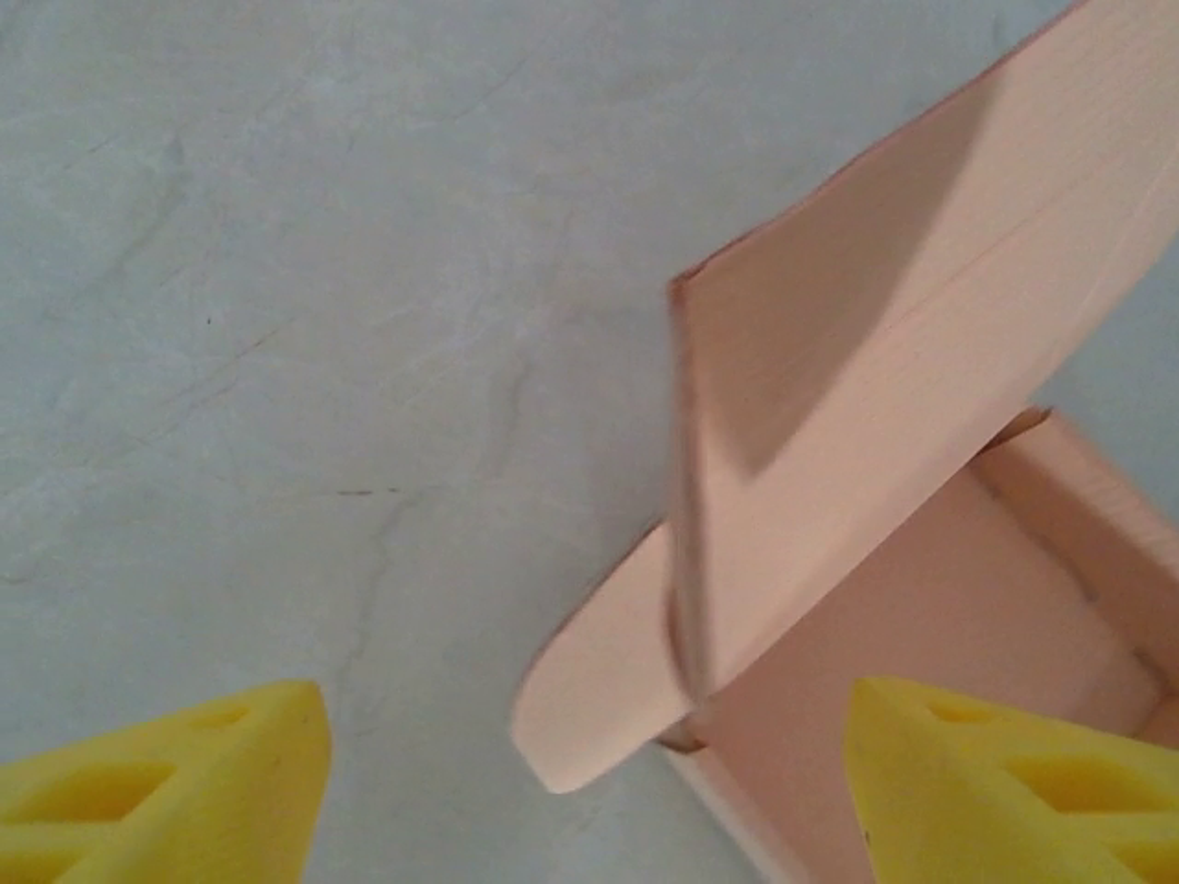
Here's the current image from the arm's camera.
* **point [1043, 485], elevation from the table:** 22mm.
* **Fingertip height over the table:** 122mm.
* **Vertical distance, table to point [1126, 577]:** 19mm.
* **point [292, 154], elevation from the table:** 0mm.
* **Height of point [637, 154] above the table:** 0mm.
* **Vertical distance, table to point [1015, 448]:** 25mm.
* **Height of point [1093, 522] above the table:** 26mm.
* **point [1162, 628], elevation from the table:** 16mm.
